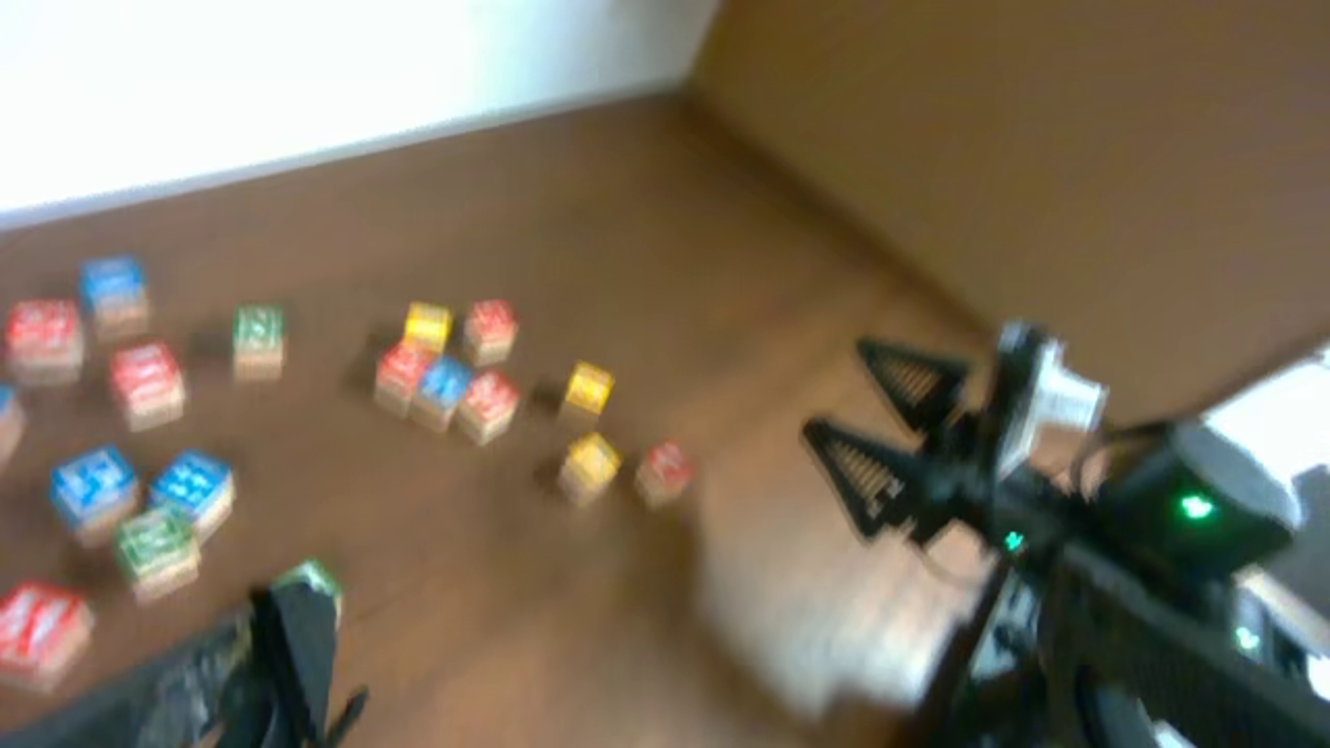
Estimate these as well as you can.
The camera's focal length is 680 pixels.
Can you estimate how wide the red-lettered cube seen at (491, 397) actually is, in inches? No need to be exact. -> Approx. 2 in.
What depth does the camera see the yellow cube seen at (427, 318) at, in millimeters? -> Approx. 547 mm.
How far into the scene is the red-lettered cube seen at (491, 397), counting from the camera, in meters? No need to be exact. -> Approx. 0.52 m.
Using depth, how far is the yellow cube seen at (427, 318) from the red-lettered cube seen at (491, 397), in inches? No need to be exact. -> Approx. 4 in.
